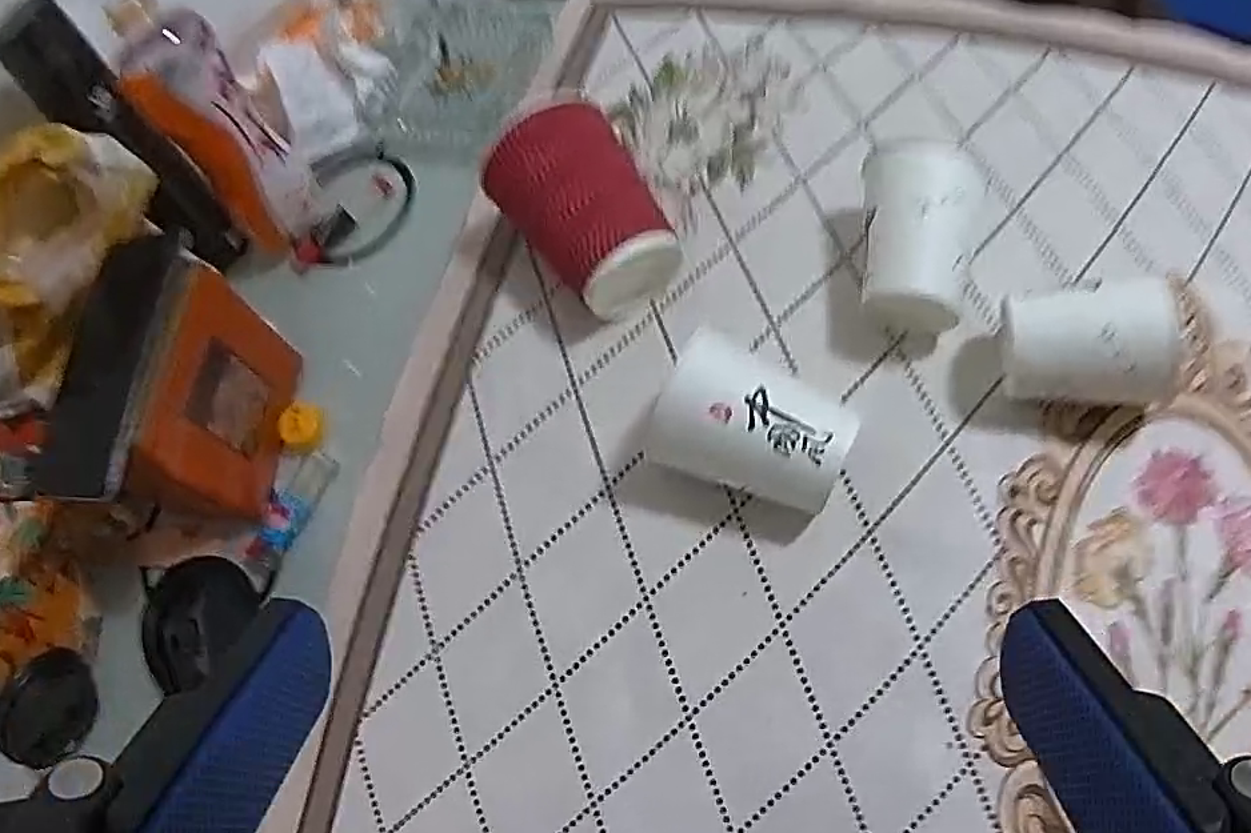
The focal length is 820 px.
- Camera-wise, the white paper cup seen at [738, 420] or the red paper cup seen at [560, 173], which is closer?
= white paper cup
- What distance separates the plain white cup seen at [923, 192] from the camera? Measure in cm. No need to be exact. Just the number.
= 41
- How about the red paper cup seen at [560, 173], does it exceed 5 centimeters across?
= yes
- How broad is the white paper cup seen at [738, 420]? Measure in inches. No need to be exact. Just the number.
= 2
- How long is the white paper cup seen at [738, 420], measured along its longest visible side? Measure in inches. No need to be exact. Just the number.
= 3
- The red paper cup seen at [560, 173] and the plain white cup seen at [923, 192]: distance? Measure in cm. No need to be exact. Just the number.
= 19
